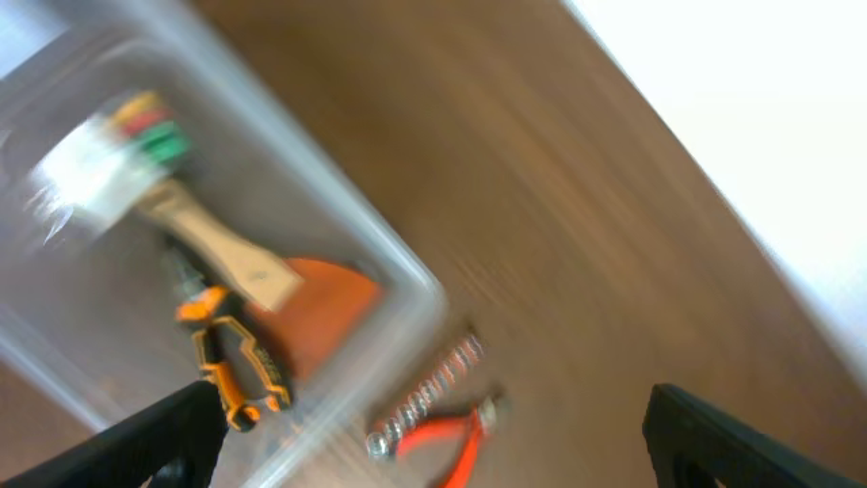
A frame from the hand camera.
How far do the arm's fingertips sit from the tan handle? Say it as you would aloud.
Two hundred eighty millimetres
